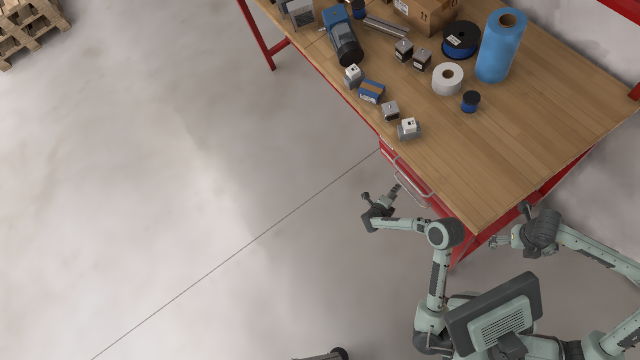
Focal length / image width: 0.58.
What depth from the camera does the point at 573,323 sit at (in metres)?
2.023

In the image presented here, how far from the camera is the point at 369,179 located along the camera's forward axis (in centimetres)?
256.8

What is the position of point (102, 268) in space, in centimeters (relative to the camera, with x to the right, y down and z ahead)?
(-155.4, 63.2, 271.6)

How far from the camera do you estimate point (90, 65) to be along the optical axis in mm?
3562

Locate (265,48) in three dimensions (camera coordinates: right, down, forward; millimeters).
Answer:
(-411, -993, 2870)

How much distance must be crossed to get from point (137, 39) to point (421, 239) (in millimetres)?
3133

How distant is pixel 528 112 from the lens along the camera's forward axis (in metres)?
1.360

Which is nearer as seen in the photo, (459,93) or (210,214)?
(459,93)

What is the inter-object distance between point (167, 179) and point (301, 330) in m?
1.518

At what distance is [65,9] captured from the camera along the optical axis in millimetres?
3970

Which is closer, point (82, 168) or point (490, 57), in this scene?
point (490, 57)

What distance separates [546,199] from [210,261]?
2.150 metres

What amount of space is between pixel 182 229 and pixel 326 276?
1.101 meters

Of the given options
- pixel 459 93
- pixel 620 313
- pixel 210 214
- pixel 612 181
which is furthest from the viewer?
pixel 210 214

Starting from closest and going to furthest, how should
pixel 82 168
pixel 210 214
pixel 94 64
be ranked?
pixel 210 214
pixel 82 168
pixel 94 64

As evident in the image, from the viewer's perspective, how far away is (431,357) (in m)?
2.095

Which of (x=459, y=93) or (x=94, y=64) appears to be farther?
(x=94, y=64)

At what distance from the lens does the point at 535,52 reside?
1.446 meters

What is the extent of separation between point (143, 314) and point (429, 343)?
2.079 metres

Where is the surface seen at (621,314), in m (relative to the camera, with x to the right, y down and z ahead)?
(1.583, 0.706, 1.996)

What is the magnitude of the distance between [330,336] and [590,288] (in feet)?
4.786

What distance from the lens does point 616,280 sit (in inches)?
81.04

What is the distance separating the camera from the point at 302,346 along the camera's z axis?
225.0 centimetres
